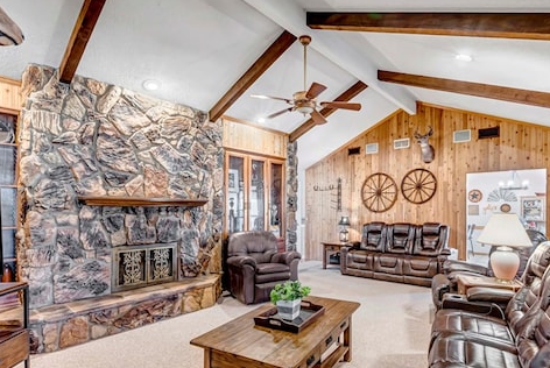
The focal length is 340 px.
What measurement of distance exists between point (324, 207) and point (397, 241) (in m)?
2.32

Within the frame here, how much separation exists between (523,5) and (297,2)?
2.02 m

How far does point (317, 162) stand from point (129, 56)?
17.3 ft

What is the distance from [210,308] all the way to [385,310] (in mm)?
2417

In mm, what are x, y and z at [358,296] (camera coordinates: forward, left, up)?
(5054, -1312, -1765)

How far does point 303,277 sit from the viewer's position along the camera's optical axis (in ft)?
21.2

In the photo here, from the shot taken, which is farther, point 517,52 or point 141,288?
point 141,288

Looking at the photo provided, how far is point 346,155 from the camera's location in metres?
8.17

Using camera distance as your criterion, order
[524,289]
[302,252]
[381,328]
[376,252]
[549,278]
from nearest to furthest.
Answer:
[549,278] < [524,289] < [381,328] < [376,252] < [302,252]

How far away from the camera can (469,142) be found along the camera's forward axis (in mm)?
6403

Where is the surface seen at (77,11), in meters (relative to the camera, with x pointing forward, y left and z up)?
(3.52, 1.82, 1.60)

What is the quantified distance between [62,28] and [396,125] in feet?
19.9

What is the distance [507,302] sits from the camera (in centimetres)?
269

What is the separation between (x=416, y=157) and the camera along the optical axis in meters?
7.08

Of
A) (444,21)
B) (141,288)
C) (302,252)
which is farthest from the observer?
(302,252)

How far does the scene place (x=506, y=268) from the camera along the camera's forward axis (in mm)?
2974

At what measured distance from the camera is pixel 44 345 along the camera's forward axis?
3391mm

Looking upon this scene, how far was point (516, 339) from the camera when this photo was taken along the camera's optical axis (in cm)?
209

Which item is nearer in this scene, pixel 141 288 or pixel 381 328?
pixel 381 328

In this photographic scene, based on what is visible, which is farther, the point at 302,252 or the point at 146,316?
the point at 302,252

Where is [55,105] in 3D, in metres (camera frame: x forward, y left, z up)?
(4.09, 2.40, 0.85)

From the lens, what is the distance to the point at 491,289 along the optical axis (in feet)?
9.52

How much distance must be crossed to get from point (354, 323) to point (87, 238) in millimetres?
3325
